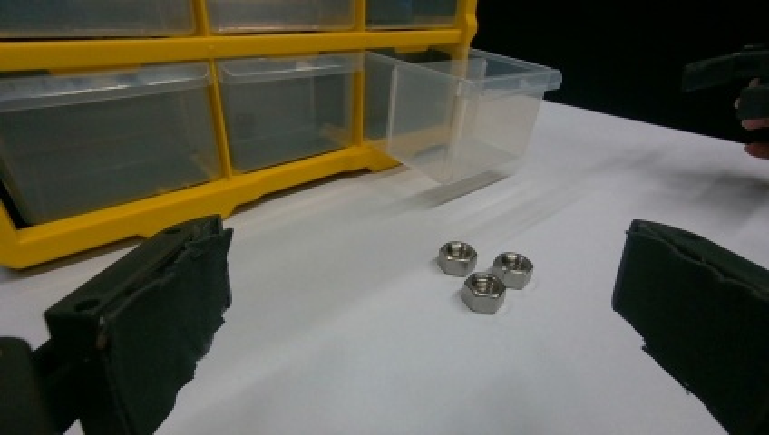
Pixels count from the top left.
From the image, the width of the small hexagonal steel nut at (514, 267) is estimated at 2.3 centimetres.
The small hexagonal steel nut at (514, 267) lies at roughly 24.3 centimetres from the camera.
